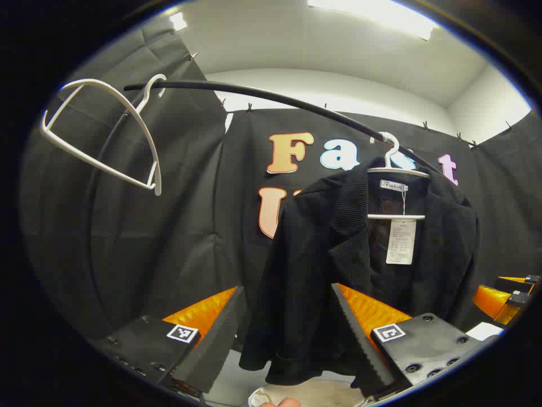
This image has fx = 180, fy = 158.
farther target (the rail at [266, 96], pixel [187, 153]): pixel [187, 153]
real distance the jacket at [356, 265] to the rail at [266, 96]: 32.8 cm
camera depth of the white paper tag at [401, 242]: 23.6 cm
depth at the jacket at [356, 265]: 23.2 cm
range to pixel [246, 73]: 173.6 cm
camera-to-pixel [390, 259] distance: 23.9 cm
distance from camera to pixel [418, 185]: 24.1 cm
